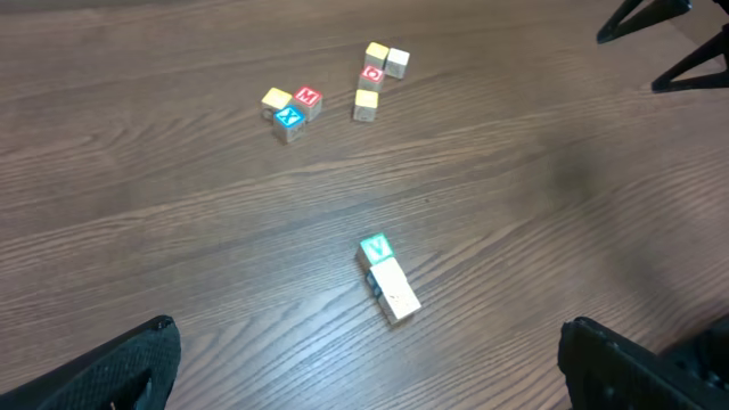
can u tell if the pale wooden block at [289, 119] is left or right of gripper
Left.
From this vantage point, how far off is the pale wooden block at [289, 119] in meters?
0.471 m.
